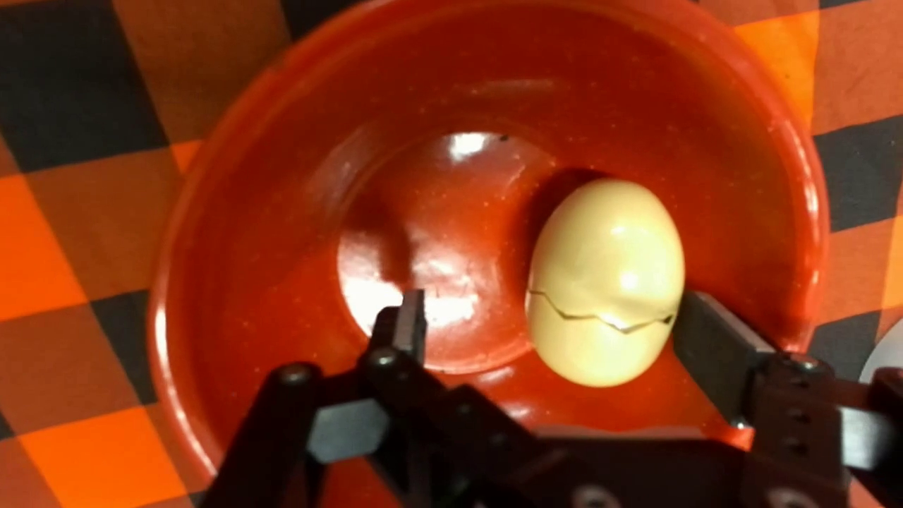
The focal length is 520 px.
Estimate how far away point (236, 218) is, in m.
0.13
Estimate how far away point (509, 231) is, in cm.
17.7
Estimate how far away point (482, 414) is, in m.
0.09
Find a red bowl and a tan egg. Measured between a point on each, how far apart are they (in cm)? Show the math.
Red bowl: pixel (166, 324), depth ≈ 12.2 cm
Tan egg: pixel (605, 282), depth ≈ 14.0 cm
Offset in the image plane ≈ 10.9 cm
Depth offset = 14.0 - 12.2 = 1.8 cm
Straight-line distance = √(offset in the image plane² + depth offset²) = √(10.9² + 1.8²) = 11.0 cm
